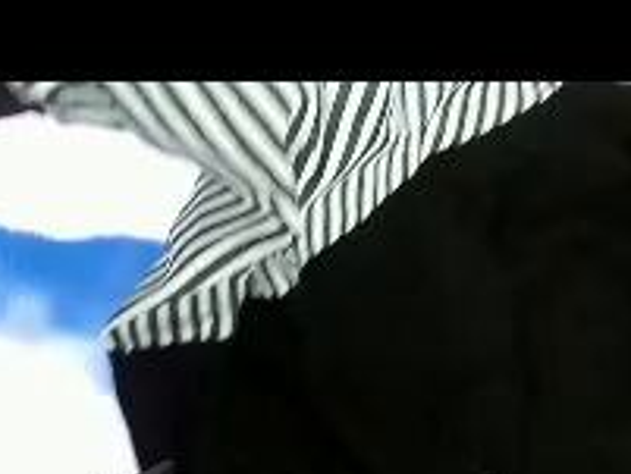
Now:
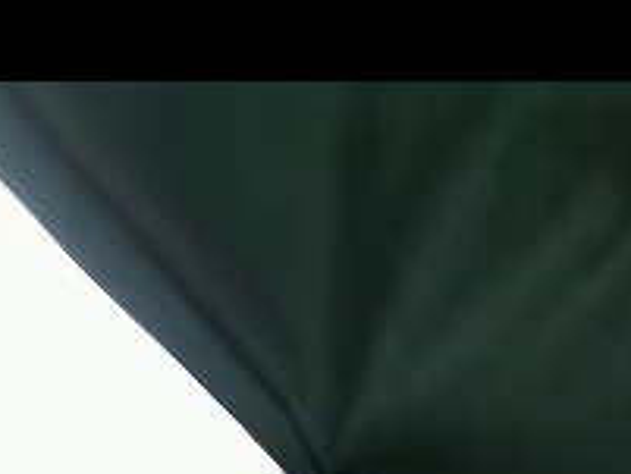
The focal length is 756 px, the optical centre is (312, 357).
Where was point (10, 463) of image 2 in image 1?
out of view
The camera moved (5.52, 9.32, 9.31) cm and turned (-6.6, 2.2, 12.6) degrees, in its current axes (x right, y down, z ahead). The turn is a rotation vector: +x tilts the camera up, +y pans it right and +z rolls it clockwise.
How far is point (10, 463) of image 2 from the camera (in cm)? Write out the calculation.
Match in image 1: out of view, so can't triangulate
Depth ≈ 26.2 cm
